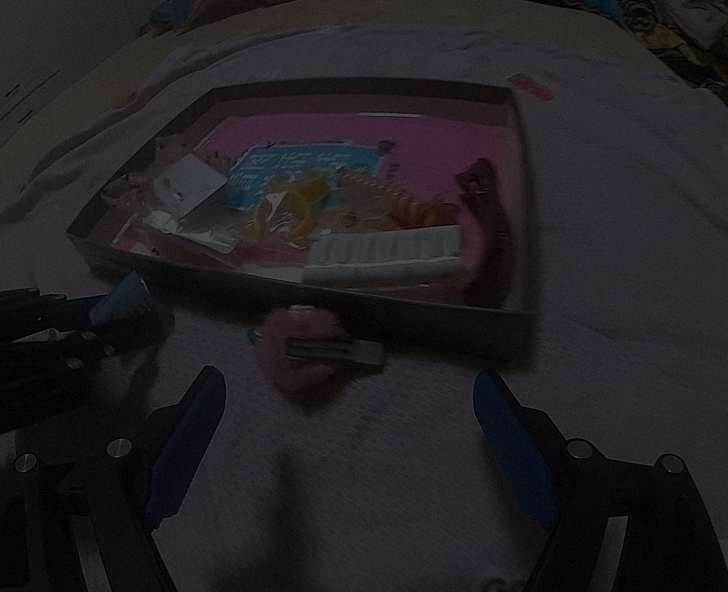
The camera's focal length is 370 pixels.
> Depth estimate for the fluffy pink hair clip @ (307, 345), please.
~14.4 centimetres.
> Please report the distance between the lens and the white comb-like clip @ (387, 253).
~15.5 centimetres.
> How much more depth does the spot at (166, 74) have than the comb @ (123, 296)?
~27.2 centimetres.
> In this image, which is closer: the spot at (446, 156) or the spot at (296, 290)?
The spot at (296, 290).
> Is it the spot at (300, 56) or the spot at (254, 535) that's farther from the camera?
The spot at (300, 56).
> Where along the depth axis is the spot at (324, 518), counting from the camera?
~13.1 centimetres.
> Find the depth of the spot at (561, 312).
~16.7 centimetres.
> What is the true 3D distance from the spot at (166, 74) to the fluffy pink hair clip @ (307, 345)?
~55.3 centimetres.
